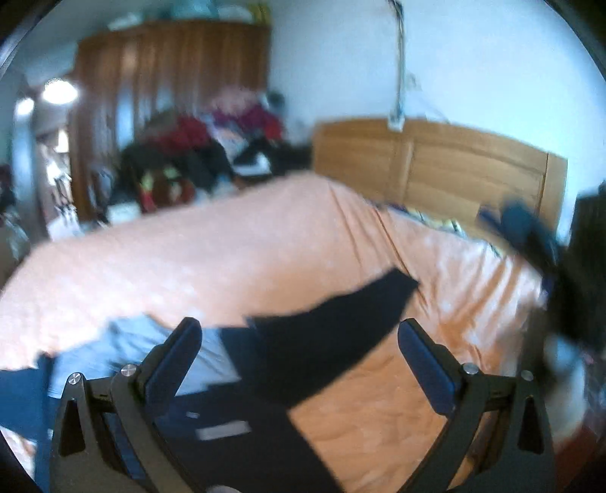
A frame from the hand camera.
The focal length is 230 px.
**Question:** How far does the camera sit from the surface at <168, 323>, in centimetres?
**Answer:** 46.3 centimetres

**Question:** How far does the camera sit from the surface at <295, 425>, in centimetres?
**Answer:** 29.5 centimetres

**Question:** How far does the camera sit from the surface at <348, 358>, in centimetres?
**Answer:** 41.5 centimetres

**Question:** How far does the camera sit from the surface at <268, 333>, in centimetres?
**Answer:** 47.0 centimetres

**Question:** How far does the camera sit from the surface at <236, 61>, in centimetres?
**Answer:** 161.7 centimetres

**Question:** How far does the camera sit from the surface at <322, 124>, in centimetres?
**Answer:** 141.4 centimetres

